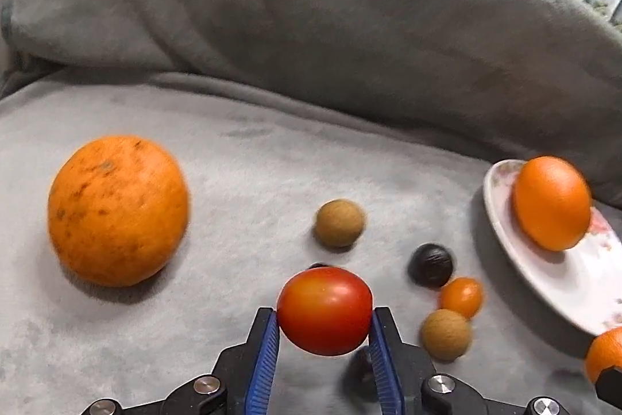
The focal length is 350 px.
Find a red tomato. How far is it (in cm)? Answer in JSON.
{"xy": [323, 305], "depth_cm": 11.1}
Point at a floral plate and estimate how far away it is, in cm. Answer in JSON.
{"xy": [587, 284], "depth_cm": 24.1}
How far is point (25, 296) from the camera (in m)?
0.125
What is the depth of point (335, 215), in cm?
18.9
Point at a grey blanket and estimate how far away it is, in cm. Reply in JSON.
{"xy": [370, 4], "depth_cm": 21.4}
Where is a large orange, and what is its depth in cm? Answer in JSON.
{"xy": [118, 206], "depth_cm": 12.3}
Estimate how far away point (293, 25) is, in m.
0.229
